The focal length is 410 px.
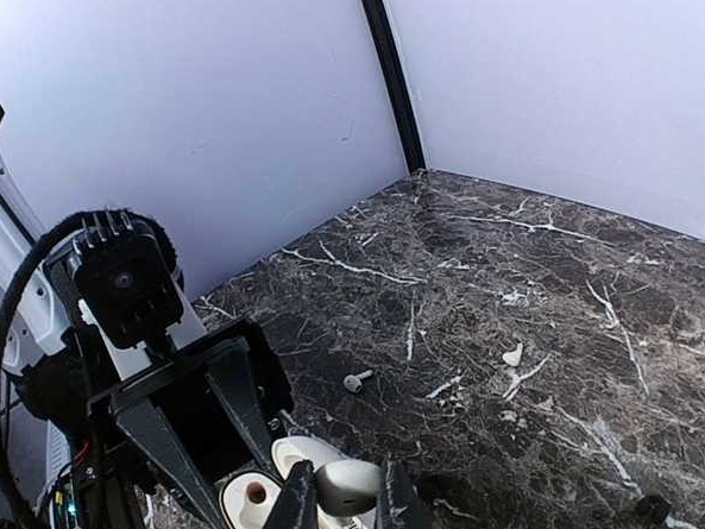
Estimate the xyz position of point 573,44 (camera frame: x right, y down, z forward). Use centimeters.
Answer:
(31.3, -31.1, 46.1)

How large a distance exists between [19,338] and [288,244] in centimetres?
52.1

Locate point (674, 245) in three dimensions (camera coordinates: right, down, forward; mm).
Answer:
(423, -27, 420)

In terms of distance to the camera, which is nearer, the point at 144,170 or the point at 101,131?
the point at 101,131

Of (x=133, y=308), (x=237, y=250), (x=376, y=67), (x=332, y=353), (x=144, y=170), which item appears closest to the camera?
(x=133, y=308)

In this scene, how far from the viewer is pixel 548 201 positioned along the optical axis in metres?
0.595

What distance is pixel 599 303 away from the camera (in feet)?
1.283

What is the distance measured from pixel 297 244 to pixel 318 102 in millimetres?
271

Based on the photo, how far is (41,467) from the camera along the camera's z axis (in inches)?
15.08

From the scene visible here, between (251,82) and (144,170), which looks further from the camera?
(251,82)

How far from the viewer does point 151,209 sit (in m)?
0.606

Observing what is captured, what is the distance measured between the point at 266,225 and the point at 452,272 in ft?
1.218

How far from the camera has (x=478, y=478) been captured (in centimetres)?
28.1

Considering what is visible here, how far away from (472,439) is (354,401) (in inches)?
4.88

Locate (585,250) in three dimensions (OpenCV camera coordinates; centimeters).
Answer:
(30.2, -2.0, 47.0)

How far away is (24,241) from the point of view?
23.0 cm

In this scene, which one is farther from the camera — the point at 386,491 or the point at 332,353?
the point at 332,353

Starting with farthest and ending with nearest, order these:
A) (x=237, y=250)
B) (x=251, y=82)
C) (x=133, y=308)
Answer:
(x=237, y=250), (x=251, y=82), (x=133, y=308)

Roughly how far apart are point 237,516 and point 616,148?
24.50 inches

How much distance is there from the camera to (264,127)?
678 mm

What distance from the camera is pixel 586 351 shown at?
347 mm

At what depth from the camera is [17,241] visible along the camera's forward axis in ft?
0.739

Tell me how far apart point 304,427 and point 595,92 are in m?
0.571
